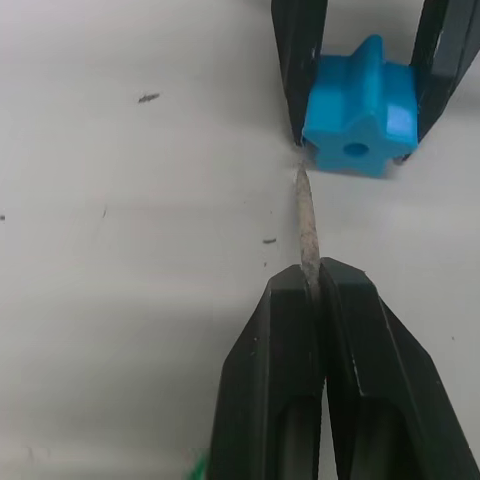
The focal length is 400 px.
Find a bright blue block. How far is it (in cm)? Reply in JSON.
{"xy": [360, 125], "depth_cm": 10.8}
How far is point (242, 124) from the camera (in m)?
0.136
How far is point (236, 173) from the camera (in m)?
0.130
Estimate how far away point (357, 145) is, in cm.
12.2
